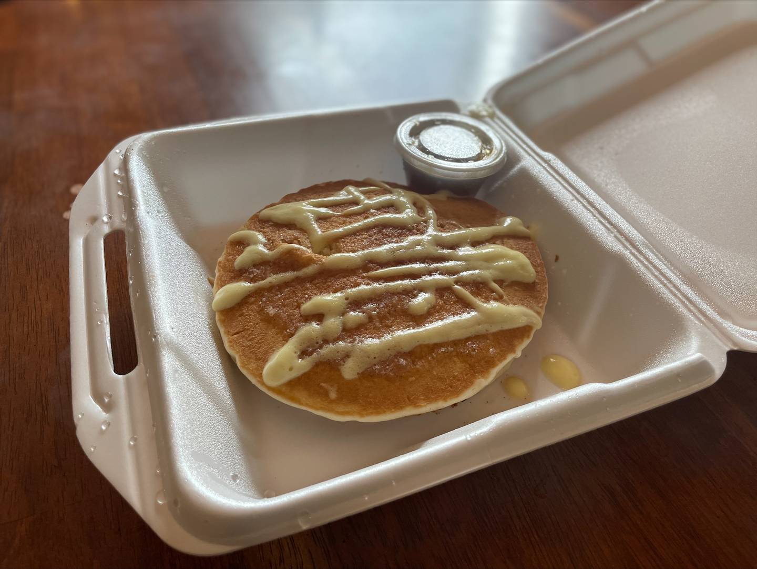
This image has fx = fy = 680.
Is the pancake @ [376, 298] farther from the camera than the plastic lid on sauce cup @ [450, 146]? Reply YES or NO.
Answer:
NO.
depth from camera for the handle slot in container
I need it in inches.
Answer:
12.7 inches, roughly.
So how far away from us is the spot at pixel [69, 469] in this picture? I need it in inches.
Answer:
It's about 10.2 inches away.
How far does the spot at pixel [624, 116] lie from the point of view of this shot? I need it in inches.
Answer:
About 15.4 inches from the camera.
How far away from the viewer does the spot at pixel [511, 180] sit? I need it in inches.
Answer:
14.5 inches from the camera.
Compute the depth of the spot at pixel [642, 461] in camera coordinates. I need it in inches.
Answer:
About 10.9 inches.
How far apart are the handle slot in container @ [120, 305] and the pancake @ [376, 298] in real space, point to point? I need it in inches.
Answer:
I get 4.9 inches.
